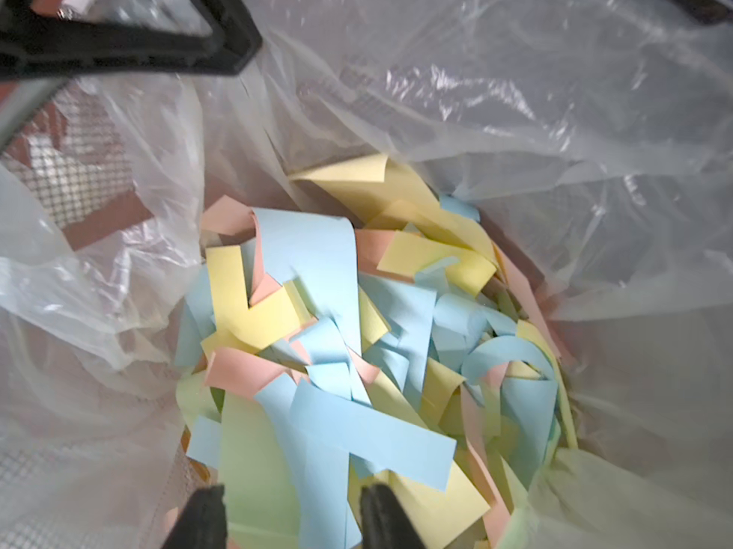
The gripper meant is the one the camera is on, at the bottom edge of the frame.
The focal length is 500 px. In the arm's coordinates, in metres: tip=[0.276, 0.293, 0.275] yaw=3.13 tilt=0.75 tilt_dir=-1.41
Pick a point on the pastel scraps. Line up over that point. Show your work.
Pastel scraps: at (340, 413)
Going straight down, the gripper lands at: (341, 445)
Gap right in the picture ≈ 0.000 m
Gap up in the picture ≈ 0.012 m
Picture right, in the arm's axes = (cos(yaw), sin(yaw)) = (cos(3.13), sin(3.13)) = (-1.000, 0.012)
Picture up, in the arm's axes = (-sin(yaw), cos(yaw)) = (-0.012, -1.000)
Move = gap right × picture right + gap up × picture up = 0.000 × (-1.000, 0.012) + 0.012 × (-0.012, -1.000) = (0.000, -0.012) m
Target = tip + move = (0.276, 0.293) + (0.000, -0.012) = (0.276, 0.281) m
Length of the move = √(0.000² + (-0.012)²) = 0.012 m
Lined up before moving (within 0.02 m)? 0.012 < 0.02, so yes
